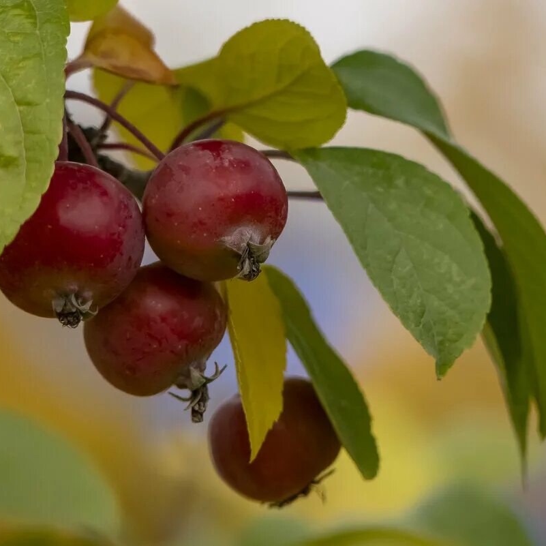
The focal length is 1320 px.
Q1. Find the distance between the red crabapple at column 73, row 247 and the camera. A rough figure will do. Tell me briefly.
A1. 24 cm or so.

Q2. Find the distance between the green leaf at column 508, row 337 and the camera. A rough figure will do. Tell me briefly.
A2. 32 cm or so.

Q3. Find the distance between the ripe red apple at column 215, row 210 and the camera. A rough figure will do. Tell me briefly.
A3. 24 cm or so.

Q4. Find the distance between the cluster of crabapples and the camera. A rough figure will do. Tell me briefly.
A4. 26 cm or so.

Q5. Find the distance between the thin twig at column 117, row 119 and the camera. A rough figure will do. Tell me briefly.
A5. 28 cm or so.

Q6. Find the distance between the yellowing leaf at column 258, row 354 and the camera. A rough figure will do. Tell me briefly.
A6. 28 cm or so.

Q7. Of the surface at column 299, row 431 and the surface at column 197, row 220, which lies nearer to the camera? Tell me briefly.
A7. I'd say the surface at column 197, row 220.

